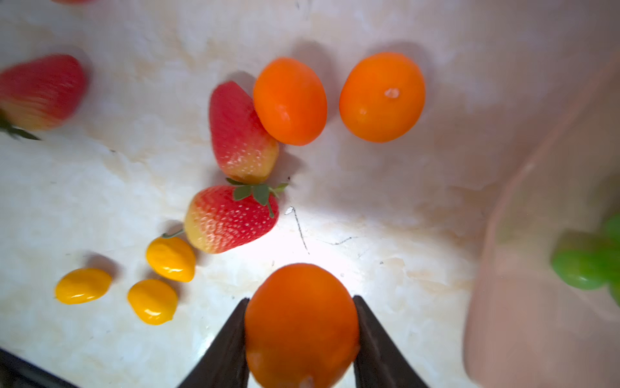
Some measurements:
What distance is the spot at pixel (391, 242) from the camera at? approximately 5.8 inches
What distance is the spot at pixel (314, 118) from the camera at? approximately 4.5 inches
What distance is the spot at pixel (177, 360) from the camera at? approximately 7.5 inches
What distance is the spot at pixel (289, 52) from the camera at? approximately 5.4 inches
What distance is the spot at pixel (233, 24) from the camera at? approximately 5.5 inches
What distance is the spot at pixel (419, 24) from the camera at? approximately 5.0 inches
